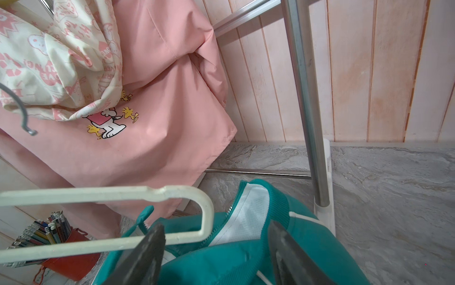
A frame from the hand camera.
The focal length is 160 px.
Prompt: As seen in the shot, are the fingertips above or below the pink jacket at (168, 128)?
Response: In the shot, the fingertips are below the pink jacket at (168, 128).

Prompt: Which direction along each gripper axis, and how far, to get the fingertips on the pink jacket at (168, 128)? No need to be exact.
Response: Move 4 inches left, 2 inches down and 10 inches forward.

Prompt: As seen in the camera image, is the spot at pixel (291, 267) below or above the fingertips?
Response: The spot at pixel (291, 267) appears below the fingertips in the camera image.

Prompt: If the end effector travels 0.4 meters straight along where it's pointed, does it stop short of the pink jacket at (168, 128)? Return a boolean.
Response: false

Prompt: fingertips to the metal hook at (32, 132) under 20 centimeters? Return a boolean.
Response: false

